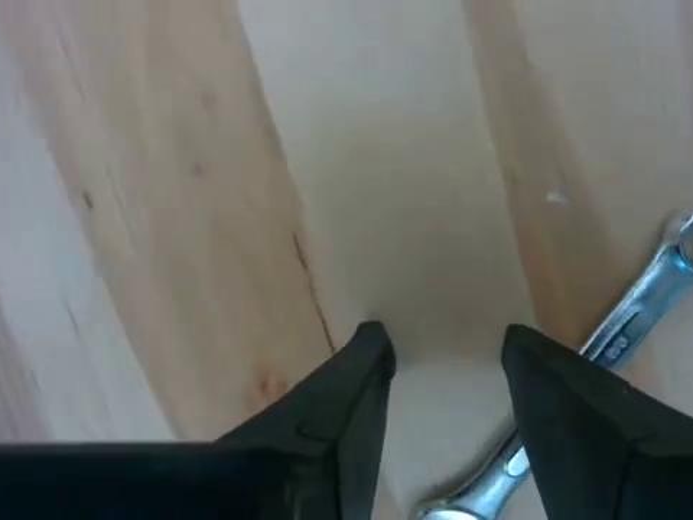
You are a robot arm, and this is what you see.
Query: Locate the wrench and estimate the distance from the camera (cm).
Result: (634, 325), 10.4 centimetres
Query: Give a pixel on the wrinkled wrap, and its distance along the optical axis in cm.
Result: Wrinkled wrap not found.
